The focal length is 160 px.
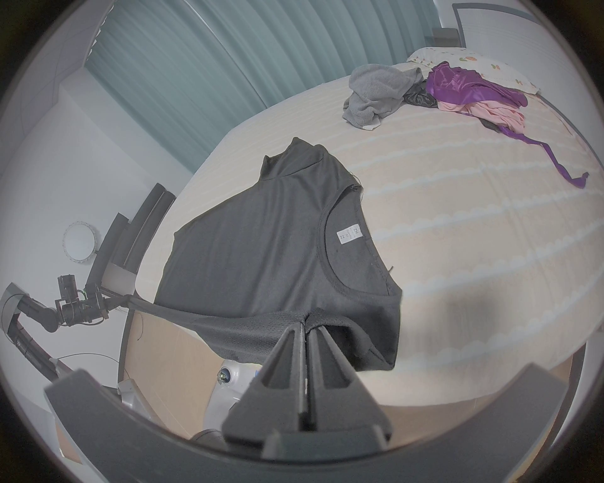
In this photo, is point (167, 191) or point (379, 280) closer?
point (379, 280)

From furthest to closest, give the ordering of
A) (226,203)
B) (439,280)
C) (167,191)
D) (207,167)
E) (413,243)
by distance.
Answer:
(167,191)
(207,167)
(226,203)
(413,243)
(439,280)

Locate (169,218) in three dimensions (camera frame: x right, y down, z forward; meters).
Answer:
(-0.715, -0.123, 0.730)

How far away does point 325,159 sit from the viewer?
12.58 inches

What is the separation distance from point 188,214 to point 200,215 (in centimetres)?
17.0

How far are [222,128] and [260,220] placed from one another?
1.91m

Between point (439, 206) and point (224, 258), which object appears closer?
point (439, 206)

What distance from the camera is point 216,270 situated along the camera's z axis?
11.63 inches

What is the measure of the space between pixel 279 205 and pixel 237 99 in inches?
66.63

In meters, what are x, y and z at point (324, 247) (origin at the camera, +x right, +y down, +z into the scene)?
(0.032, 0.008, 0.225)

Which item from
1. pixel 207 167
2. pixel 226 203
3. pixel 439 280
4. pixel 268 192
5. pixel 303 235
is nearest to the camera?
pixel 439 280

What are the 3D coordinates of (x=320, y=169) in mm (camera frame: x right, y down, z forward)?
(39, -144, 312)

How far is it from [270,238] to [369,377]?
0.791 ft

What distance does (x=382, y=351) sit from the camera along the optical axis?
0.439 ft

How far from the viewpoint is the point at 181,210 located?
66.6cm

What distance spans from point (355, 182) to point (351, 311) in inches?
7.90

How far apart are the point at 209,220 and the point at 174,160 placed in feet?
8.13

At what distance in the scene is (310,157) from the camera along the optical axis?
0.35 m

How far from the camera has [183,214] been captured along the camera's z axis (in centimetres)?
62.0

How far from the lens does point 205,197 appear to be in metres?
0.56

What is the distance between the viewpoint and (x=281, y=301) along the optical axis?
0.698ft

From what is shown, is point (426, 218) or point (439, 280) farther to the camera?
point (426, 218)

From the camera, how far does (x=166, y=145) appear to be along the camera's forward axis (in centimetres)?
169.0
